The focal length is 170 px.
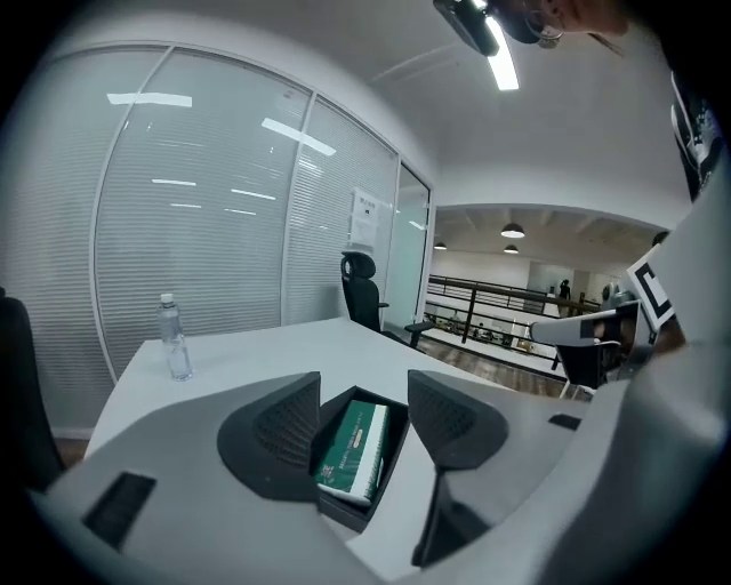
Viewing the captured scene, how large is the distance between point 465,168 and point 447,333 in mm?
2719

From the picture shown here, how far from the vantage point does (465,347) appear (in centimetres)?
226.4

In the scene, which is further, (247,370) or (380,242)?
(380,242)

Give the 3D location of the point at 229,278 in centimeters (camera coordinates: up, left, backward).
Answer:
(6.0, 73.0, -79.5)

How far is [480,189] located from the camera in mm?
1932

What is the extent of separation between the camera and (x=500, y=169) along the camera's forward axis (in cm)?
168.2

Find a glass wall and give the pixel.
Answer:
[207,229]

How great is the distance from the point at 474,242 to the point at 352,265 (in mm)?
5447

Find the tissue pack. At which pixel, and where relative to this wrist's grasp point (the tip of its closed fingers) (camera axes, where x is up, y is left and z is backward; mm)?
[355, 443], offset (-165, 19, -84)

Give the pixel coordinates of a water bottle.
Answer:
[175,334]

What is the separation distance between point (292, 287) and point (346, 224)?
2.104ft

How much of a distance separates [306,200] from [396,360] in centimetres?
108.2

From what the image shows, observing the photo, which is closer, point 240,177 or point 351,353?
point 351,353

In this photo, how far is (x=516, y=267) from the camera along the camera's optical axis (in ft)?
15.041

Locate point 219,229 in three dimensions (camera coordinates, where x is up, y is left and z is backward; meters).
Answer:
(0.314, 0.748, -0.717)

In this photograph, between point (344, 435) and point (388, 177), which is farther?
point (388, 177)

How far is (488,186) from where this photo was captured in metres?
1.845

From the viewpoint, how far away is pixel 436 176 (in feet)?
7.578

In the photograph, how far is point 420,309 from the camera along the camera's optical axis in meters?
2.542

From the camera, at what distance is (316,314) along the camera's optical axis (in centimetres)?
125.3
